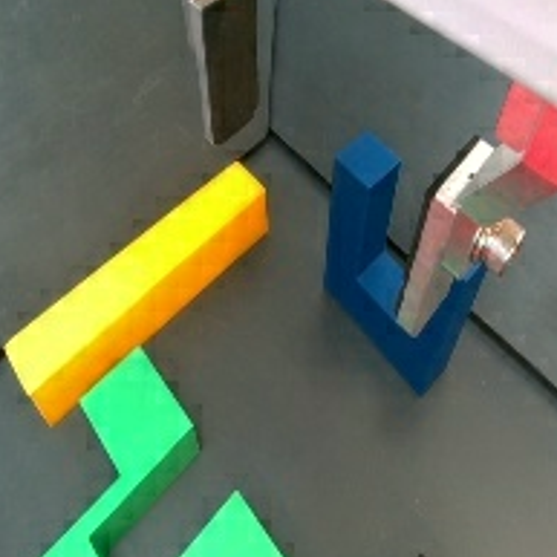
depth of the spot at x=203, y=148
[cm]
40.5
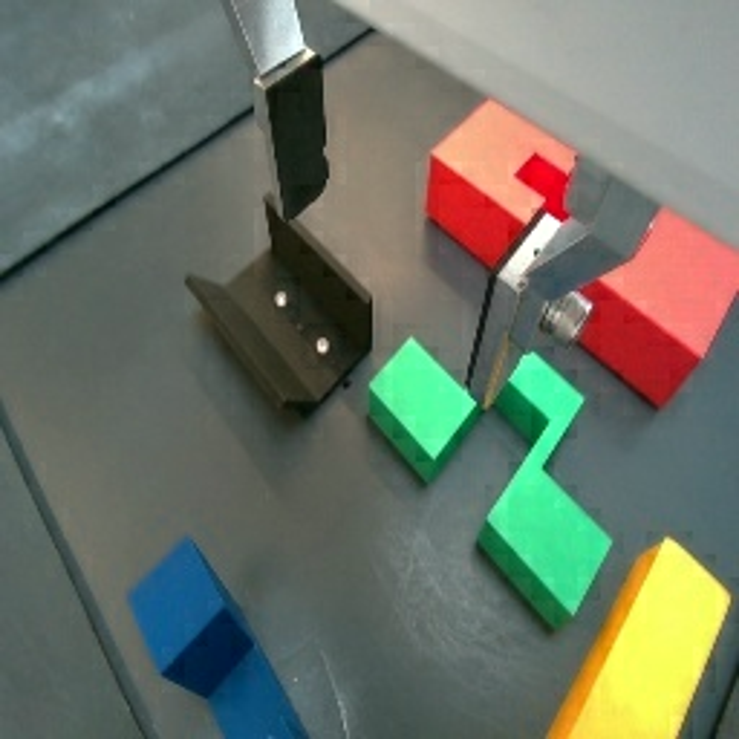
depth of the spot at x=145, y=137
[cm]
44.3
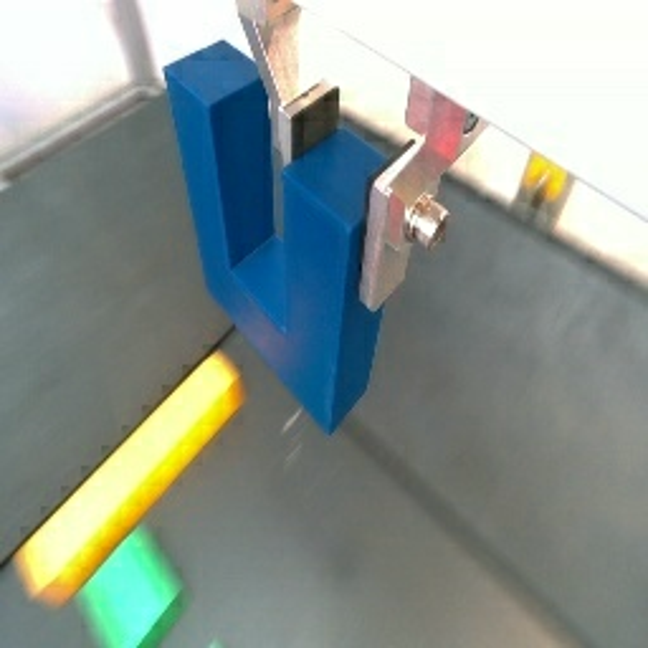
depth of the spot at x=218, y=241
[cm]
19.5
